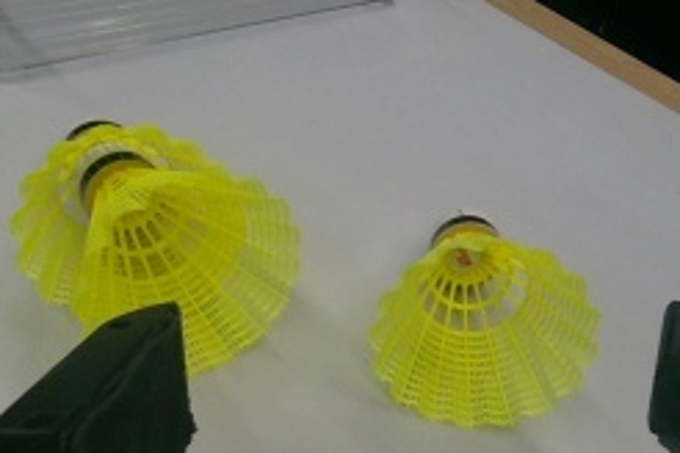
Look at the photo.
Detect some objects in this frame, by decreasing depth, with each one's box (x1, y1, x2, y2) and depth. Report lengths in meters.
- yellow shuttlecock: [370, 215, 600, 428]; 0.206 m
- yellow shuttlecock: [11, 124, 299, 376]; 0.175 m

